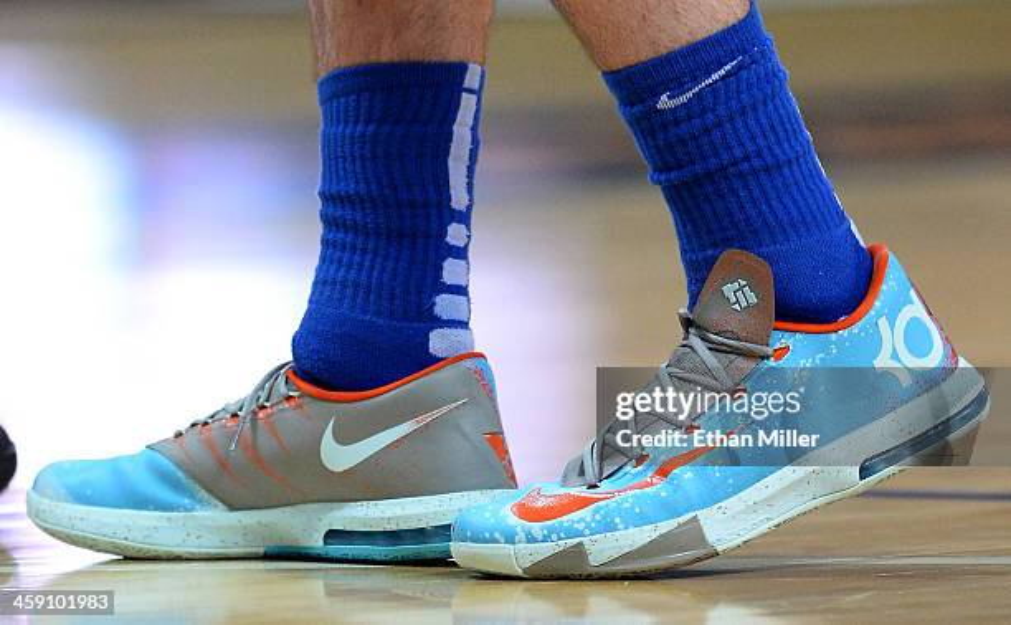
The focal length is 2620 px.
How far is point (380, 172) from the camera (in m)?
1.568
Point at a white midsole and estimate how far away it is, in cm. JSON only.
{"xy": [745, 503], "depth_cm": 142.7}
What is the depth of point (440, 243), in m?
1.583
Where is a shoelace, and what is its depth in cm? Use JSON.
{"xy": [668, 381], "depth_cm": 145.7}
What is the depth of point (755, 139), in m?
1.447
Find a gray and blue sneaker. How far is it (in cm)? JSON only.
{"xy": [740, 438], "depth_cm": 143.5}
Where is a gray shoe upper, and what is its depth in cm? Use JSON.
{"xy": [352, 442], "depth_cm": 156.2}
